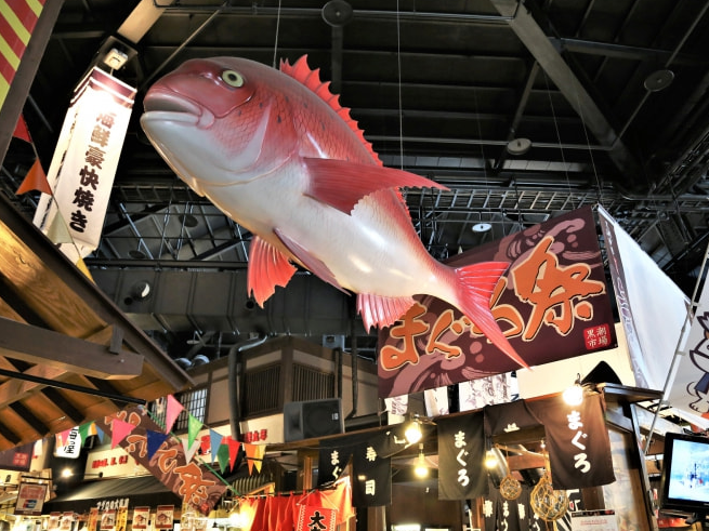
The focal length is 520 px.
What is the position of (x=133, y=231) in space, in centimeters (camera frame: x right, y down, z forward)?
(-545, -83, 1281)

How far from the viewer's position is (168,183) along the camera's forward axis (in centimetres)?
1055

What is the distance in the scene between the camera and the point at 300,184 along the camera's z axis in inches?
78.0

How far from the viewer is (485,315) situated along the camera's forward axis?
3252 millimetres

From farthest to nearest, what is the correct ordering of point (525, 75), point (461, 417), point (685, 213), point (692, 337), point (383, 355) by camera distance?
point (685, 213), point (525, 75), point (461, 417), point (383, 355), point (692, 337)

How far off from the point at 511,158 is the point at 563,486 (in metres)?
6.64

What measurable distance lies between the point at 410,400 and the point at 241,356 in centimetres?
580

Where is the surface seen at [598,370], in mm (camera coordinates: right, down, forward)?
(3107, 1341, 6617)

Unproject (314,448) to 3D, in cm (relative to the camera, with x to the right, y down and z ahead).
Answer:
(-82, 372, 1053)

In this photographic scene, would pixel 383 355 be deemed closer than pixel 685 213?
Yes

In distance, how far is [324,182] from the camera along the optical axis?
6.42 ft

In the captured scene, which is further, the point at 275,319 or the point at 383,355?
the point at 275,319

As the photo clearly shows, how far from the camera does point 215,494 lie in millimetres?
11820

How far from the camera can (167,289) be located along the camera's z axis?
11562 mm

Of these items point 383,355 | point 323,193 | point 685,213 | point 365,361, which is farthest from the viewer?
point 365,361

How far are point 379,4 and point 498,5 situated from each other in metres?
1.80

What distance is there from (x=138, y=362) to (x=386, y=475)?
5.42 metres

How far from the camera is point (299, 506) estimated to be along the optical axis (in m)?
9.11

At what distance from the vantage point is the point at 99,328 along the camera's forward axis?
13.1ft

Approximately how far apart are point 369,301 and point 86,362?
2.18 meters

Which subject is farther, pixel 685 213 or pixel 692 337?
pixel 685 213

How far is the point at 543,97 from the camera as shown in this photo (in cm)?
965

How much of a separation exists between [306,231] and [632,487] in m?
6.60
